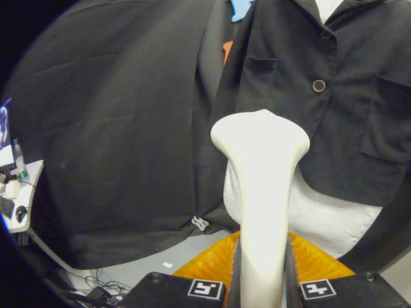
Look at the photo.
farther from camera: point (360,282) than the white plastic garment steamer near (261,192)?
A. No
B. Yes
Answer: A
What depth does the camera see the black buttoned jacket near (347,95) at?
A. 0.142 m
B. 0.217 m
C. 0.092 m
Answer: B
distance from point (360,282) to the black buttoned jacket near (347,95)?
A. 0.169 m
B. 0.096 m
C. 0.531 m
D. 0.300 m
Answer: D
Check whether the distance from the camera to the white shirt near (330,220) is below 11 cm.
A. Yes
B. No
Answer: B
